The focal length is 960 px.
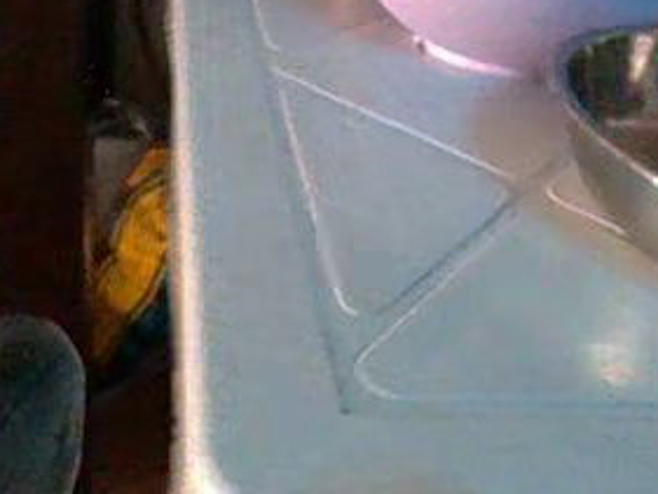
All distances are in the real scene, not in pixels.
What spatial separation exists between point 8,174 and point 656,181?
1.473ft

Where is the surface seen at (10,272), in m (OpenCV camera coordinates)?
(-0.207, 0.017, 0.619)

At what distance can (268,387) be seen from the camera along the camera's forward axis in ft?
0.601

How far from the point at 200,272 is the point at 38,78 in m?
0.375

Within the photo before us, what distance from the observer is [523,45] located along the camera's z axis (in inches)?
13.26

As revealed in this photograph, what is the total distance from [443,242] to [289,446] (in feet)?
0.294

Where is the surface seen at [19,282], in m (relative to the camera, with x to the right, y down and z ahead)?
(-0.203, 0.023, 0.623)

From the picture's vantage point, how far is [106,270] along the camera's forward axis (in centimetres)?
98.1

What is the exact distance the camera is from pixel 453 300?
0.716 feet

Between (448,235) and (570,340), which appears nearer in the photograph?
(570,340)

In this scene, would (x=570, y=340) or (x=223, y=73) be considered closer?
(x=570, y=340)

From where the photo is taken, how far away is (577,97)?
0.281m

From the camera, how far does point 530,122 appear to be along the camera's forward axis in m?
0.318

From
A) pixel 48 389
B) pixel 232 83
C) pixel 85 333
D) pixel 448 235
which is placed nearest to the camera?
pixel 48 389

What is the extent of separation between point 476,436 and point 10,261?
0.497 meters

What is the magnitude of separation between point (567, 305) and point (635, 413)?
0.040m

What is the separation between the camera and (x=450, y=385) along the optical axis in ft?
0.622

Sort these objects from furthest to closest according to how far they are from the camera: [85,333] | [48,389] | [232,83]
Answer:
1. [85,333]
2. [232,83]
3. [48,389]

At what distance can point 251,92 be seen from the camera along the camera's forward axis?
319 millimetres

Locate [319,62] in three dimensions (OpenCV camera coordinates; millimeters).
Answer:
(-3, -66, 350)

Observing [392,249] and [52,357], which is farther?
[392,249]

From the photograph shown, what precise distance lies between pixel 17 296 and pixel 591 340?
494mm

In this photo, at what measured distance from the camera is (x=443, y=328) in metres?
0.207
